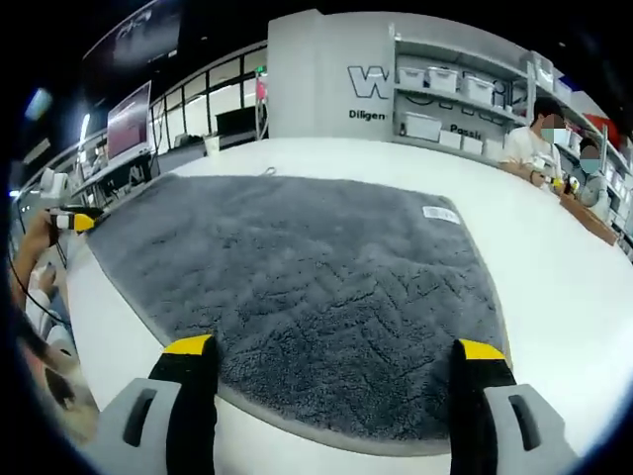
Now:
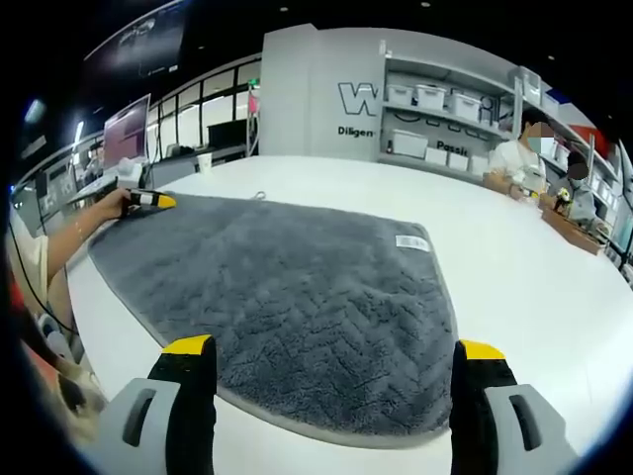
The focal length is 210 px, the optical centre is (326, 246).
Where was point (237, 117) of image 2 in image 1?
[246, 104]
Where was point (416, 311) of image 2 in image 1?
[458, 285]
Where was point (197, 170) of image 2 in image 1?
[205, 155]
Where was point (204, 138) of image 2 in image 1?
[212, 126]
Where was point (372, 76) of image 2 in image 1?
[382, 59]
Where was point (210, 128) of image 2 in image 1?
[218, 116]
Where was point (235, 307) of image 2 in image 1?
[240, 282]
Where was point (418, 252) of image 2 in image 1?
[449, 224]
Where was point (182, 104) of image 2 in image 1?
[188, 95]
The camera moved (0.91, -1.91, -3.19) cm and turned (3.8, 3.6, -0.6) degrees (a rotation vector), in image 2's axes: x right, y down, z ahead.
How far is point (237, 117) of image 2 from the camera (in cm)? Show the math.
Same point in image 1: (246, 104)
Lens distortion: too large to triangulate
Estimated depth: about 314.9 cm
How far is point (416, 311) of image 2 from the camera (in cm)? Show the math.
Same point in image 1: (458, 285)
Lens distortion: too large to triangulate
Estimated depth: about 17.7 cm
